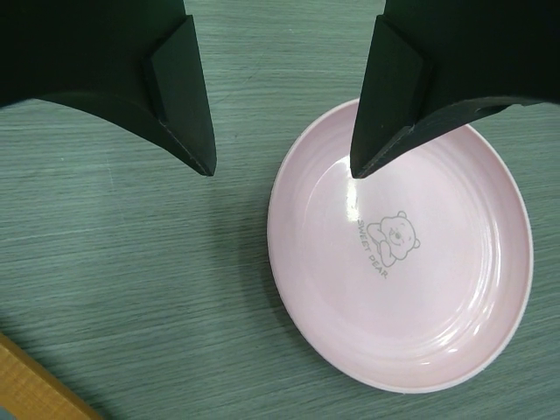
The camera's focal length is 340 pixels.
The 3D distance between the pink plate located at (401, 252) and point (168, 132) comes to 20 cm.
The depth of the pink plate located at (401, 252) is 25 cm.
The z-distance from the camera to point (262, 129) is 24 cm.
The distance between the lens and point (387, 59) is 10 cm.
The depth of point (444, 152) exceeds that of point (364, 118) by 13 cm.
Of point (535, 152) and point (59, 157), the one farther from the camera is point (535, 152).
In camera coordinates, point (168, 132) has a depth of 9 cm.
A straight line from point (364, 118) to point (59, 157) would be 19 cm long.
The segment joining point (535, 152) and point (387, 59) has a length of 28 cm.
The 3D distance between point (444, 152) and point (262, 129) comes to 14 cm.
